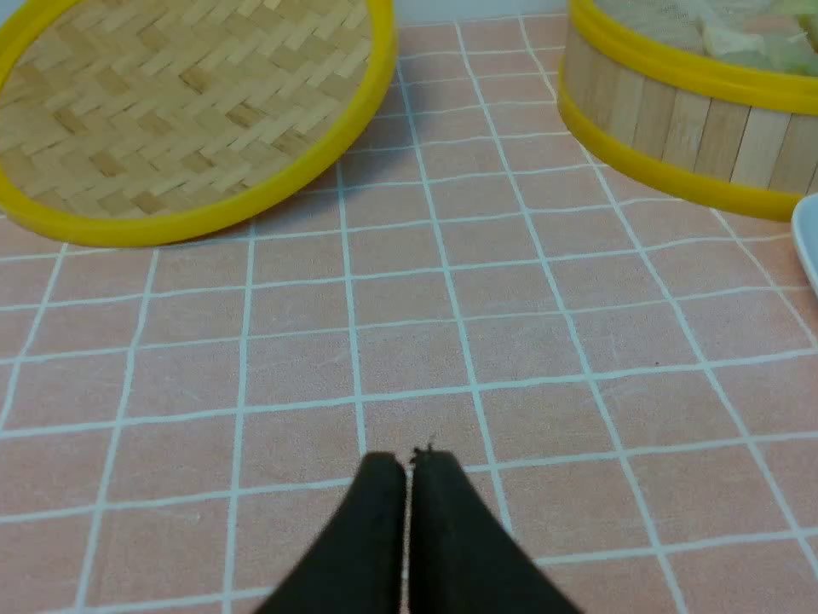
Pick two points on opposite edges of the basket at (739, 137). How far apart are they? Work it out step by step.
Physical span: about 7.1 cm
Edges: (723, 209), (757, 70)
Span in the image = sqrt((757 - 723)^2 + (209 - 70)^2) = 143 px
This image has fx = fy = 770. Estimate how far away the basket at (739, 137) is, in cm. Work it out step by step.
Depth = focal length * physical span / span in the image = 770 * 7.1 / 143 = 38.2 cm
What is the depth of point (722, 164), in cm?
38.4
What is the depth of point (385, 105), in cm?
49.4
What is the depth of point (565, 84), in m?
0.464
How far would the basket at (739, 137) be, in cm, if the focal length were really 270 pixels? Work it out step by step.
Depth = focal length * physical span / span in the image = 270 * 7.1 / 143 = 13.4 cm
